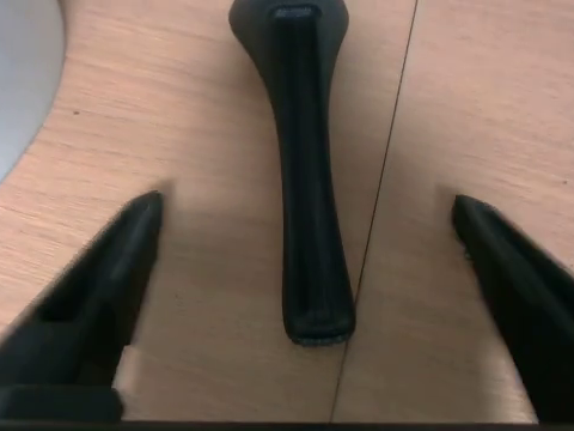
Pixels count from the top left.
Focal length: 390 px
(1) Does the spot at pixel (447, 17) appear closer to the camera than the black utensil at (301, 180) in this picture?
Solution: No
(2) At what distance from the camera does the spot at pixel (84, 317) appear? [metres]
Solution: 0.074 metres
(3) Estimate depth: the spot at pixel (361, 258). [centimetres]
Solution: 12.9 centimetres
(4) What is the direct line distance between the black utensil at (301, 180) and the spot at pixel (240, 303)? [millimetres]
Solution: 43 millimetres
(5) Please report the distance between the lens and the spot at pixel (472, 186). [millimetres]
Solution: 139 millimetres
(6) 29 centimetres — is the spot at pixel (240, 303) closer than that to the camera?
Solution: Yes
